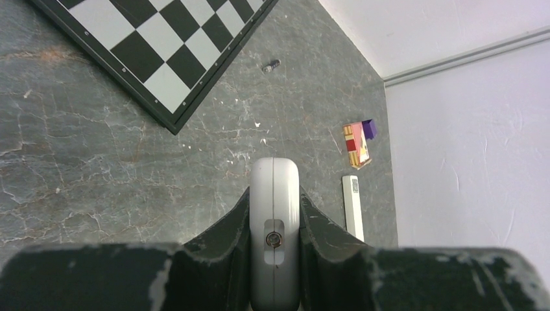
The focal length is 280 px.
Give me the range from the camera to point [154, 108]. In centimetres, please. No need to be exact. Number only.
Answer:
25
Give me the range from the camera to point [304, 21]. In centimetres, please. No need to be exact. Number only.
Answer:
55
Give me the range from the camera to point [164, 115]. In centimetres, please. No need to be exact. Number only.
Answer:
26
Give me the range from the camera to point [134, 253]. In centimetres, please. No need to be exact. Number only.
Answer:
3
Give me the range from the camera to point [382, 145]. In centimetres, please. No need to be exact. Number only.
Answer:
82
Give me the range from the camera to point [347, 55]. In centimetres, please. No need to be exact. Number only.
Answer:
70
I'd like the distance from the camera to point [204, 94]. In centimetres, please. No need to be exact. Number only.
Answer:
30
